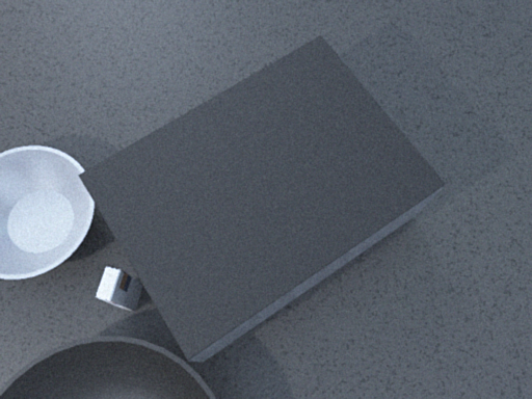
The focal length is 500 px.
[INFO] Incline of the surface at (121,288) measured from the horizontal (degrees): 90
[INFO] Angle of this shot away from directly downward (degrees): 19
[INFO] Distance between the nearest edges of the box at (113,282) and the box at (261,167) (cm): 0.7
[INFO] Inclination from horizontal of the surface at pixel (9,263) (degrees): 51
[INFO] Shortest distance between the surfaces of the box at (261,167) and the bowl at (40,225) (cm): 0.3
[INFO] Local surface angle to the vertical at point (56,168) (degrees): 38
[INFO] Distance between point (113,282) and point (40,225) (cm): 10.7
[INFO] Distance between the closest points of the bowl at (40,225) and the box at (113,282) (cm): 3.5
